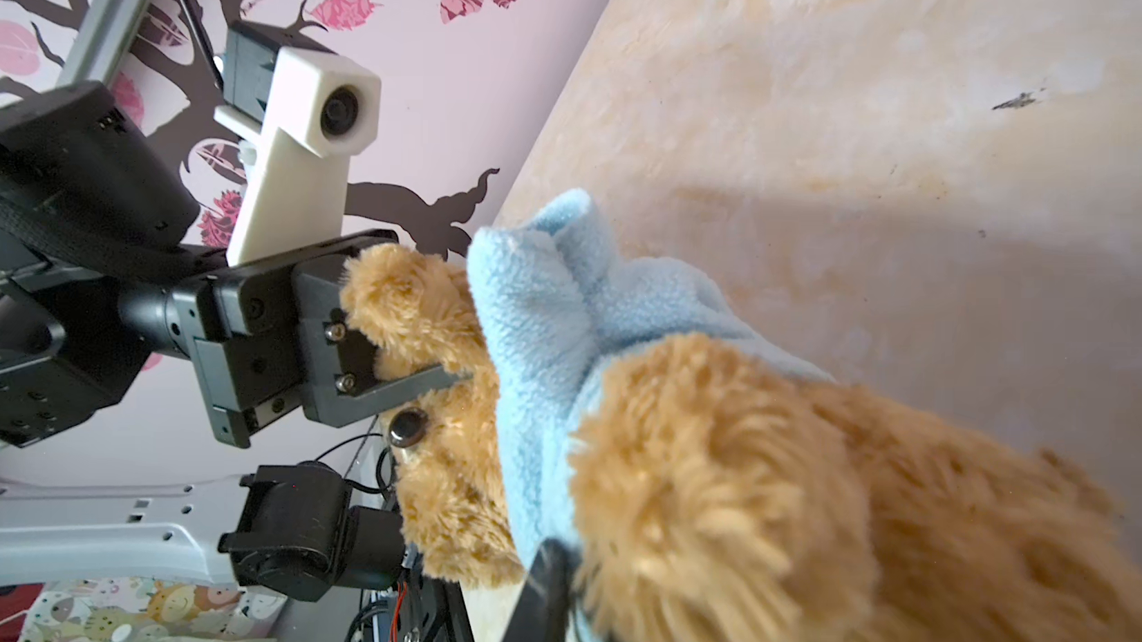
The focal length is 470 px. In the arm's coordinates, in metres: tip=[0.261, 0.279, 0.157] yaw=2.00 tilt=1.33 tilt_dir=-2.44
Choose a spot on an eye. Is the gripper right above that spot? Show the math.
Eye: pixel (408, 425)
Where the gripper would land: (875, 639)
Offset right in the picture ≈ -0.087 m
Offset up in the picture ≈ 0.061 m
Picture right, in the arm's axes = (cos(yaw), sin(yaw)) = (cos(2.00), sin(2.00)) = (-0.416, 0.909)
Picture up, in the arm's axes = (-sin(yaw), cos(yaw)) = (-0.909, -0.416)
Move = offset right · picture right + offset up · picture up = -0.087 · (-0.416, 0.909) + 0.061 · (-0.909, -0.416) = (-0.019, -0.104) m
Target = tip + move = (0.261, 0.279) + (-0.019, -0.104) = (0.242, 0.175) m
Length of the move = √((-0.019)² + (-0.104)²) = 0.106 m
Lined up (within 0.02 m)? 0.106 ≥ 0.02, so no
